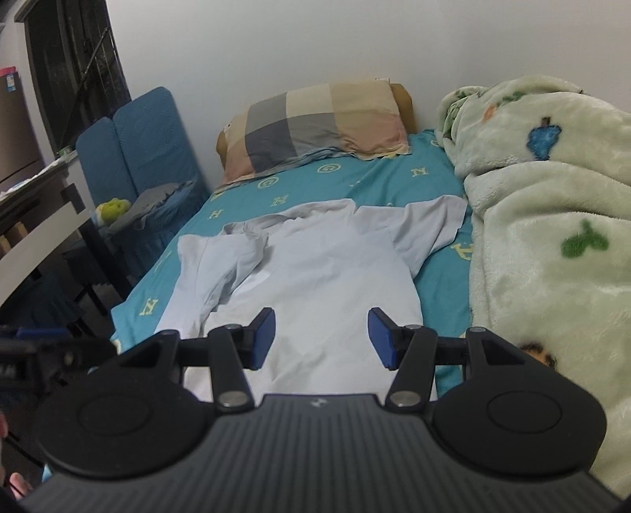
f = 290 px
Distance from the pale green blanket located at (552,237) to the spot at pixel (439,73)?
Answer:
about 1199 mm
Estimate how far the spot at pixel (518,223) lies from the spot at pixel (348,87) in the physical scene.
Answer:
about 974 mm
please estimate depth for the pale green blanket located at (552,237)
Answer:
about 178 mm
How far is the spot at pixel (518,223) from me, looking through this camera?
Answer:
about 222 mm
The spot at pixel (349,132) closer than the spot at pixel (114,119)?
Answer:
yes
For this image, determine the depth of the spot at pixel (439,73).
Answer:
about 1050 mm
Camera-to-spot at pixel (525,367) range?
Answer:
about 60 mm
